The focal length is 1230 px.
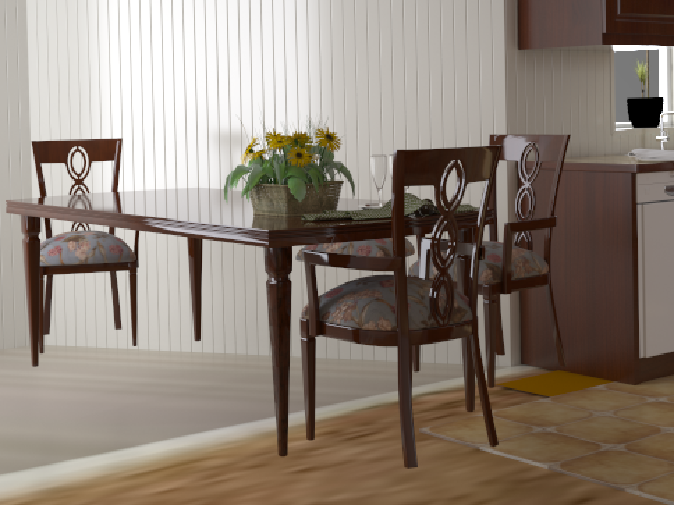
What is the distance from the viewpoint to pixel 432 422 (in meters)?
4.13

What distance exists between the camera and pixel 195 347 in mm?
5443

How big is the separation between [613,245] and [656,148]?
1064 millimetres

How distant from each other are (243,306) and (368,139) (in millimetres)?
919

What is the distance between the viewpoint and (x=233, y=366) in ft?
16.8

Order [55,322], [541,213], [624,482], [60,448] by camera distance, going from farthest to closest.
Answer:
[55,322] > [541,213] > [60,448] > [624,482]

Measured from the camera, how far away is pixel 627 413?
4.12 meters

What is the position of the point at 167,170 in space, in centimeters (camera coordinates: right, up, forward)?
(-74, 36, 539)

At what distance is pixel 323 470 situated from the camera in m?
3.63

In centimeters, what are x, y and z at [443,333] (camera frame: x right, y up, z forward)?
(26, -19, 298)

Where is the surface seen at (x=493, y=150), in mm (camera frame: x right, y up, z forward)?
(382, 248, 2979)

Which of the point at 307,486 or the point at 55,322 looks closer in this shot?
the point at 307,486

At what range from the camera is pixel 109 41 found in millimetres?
5427

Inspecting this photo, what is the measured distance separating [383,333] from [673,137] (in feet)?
9.78

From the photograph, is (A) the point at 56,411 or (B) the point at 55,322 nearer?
(A) the point at 56,411

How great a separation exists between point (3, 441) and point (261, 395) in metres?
0.95

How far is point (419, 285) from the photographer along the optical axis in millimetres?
3064

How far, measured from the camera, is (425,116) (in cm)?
495

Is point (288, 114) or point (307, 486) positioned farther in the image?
point (288, 114)

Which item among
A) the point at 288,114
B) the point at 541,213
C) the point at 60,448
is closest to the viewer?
the point at 60,448

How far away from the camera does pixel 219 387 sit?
475 centimetres

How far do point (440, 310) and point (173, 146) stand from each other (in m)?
2.63

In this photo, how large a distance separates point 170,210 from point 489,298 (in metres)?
0.97
